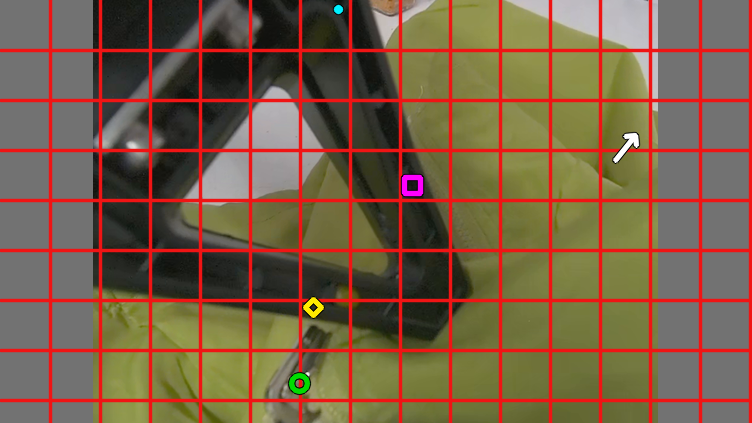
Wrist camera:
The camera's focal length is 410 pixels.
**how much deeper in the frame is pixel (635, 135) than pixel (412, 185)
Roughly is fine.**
135mm

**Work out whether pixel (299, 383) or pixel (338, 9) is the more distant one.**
pixel (299, 383)

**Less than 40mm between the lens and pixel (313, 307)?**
no

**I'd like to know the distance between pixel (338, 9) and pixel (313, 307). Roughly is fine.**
48mm

